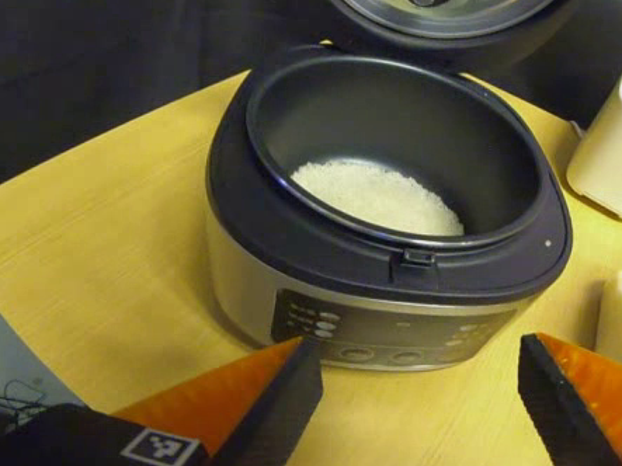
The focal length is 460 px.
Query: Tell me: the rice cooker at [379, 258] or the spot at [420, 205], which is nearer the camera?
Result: The rice cooker at [379, 258].
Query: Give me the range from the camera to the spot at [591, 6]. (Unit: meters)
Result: 0.535 meters.
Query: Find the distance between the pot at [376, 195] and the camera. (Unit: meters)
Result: 0.369 meters.
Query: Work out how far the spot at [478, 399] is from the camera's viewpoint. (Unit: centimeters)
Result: 30.6 centimeters.
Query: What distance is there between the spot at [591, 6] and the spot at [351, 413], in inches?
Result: 29.3 inches.
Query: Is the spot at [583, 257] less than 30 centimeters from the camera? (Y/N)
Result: N.
